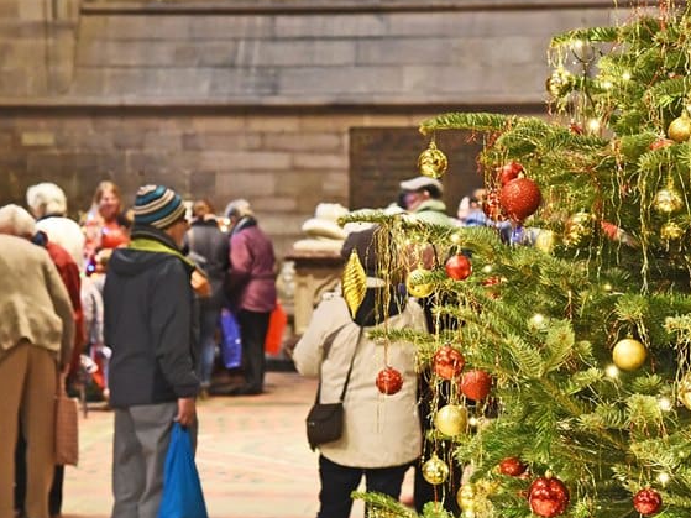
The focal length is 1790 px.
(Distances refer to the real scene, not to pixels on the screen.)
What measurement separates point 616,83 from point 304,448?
26.4ft

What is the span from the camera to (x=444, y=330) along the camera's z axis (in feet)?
12.0

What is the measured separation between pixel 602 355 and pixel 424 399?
281 centimetres

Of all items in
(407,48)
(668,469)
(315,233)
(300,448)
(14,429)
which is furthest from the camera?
(407,48)

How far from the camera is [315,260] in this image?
15613 millimetres

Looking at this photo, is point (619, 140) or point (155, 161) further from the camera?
point (155, 161)

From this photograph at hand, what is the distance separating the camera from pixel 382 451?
611 centimetres

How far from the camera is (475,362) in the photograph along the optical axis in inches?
133

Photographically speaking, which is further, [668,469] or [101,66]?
[101,66]

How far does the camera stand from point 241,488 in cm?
977

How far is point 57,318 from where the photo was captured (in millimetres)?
8203

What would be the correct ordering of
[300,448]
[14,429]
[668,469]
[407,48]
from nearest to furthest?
[668,469] → [14,429] → [300,448] → [407,48]

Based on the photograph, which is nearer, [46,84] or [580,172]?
[580,172]

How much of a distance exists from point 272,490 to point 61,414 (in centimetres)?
179

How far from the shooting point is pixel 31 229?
27.8 ft

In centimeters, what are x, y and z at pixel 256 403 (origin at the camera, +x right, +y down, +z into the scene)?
(-69, 112, 1385)

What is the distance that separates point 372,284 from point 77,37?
571 inches

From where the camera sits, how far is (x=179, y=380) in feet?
21.8

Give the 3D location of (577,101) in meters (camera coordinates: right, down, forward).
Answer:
(0.48, -0.32, 3.70)

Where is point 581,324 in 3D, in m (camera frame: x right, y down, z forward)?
(0.44, 0.12, 3.38)

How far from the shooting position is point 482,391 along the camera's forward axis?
3471 millimetres

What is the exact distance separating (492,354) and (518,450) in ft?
0.68

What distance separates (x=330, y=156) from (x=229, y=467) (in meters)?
9.47
